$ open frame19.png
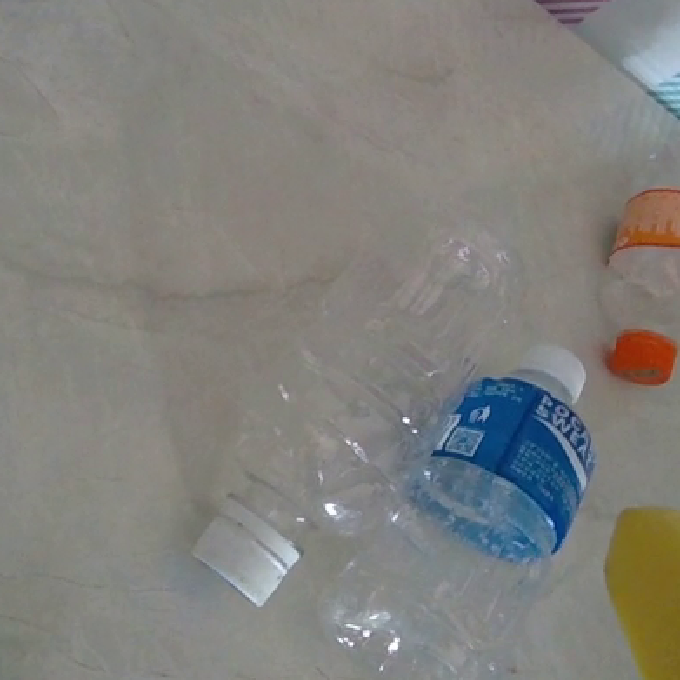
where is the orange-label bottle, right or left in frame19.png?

Right.

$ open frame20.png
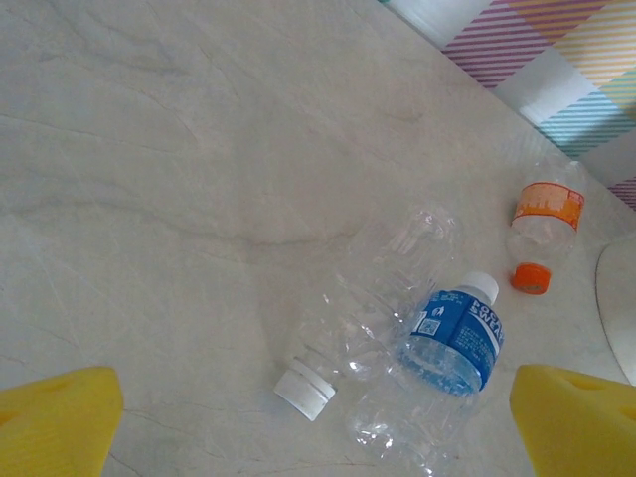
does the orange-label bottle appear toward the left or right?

Right.

